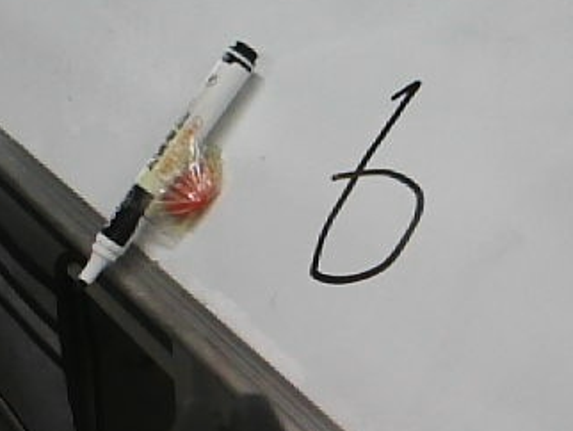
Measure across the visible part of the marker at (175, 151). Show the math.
Physical span ≈ 13.2 cm
Opposite edges: (85, 282), (249, 46)
Apparent span = √((249 - 85)² + (282 - 46)²) = 287 px
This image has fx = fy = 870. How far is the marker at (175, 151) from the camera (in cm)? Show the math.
Distance from the camera = focal length · physical span / apparent span = 870 · 13.2 / 287 = 40.0 cm
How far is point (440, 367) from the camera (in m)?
0.315
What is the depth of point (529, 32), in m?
0.336
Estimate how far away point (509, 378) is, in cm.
30.0
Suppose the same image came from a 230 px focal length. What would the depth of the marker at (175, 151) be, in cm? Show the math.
Distance from the camera = focal length · physical span / apparent span = 230 · 13.2 / 287 = 10.6 cm
